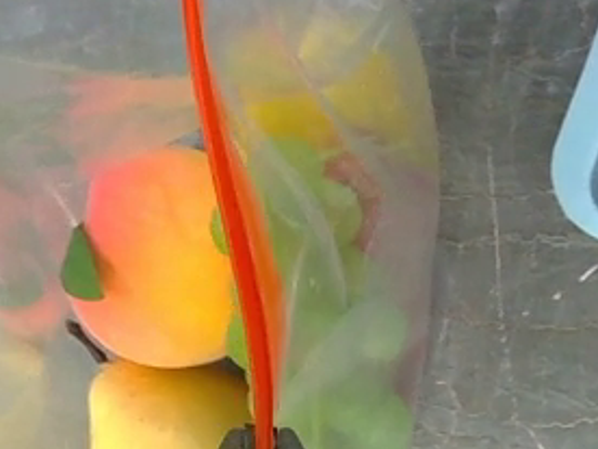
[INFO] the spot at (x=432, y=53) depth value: 12.6 in
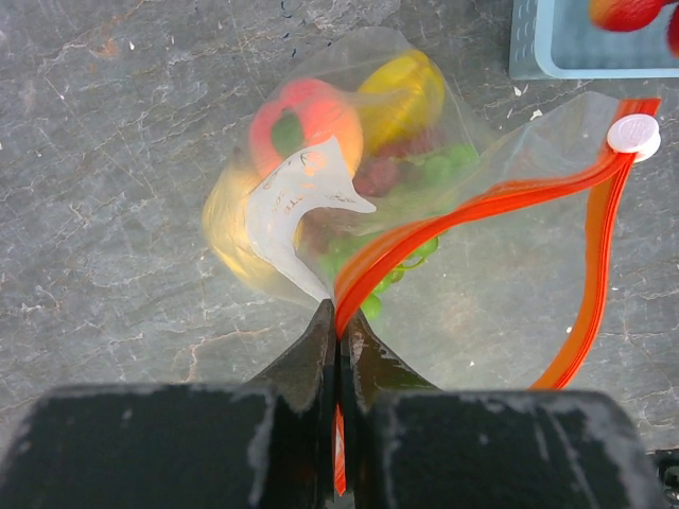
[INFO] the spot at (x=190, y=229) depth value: 14.4 in
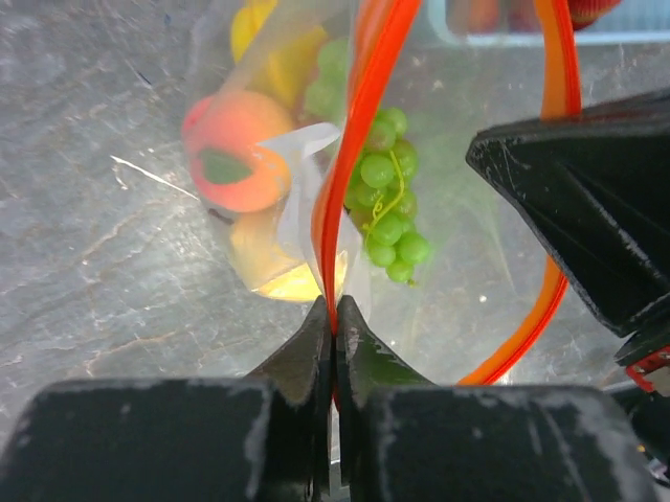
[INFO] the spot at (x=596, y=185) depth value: 4.7 in
